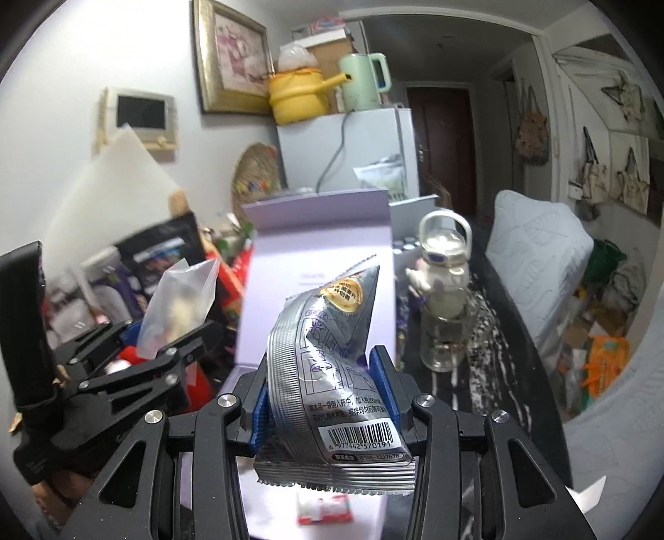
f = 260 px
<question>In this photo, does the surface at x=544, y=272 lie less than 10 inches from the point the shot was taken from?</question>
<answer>no</answer>
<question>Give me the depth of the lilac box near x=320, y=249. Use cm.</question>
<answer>approx. 37.7 centimetres</answer>
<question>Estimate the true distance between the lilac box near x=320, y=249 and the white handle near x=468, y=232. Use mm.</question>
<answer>approx. 244 millimetres</answer>
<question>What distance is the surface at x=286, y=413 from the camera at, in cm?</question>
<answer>approx. 8.0 centimetres</answer>
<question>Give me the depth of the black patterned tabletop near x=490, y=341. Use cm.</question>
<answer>approx. 37.6 centimetres</answer>
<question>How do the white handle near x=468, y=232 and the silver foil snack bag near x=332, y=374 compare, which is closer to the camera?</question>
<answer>the silver foil snack bag</answer>
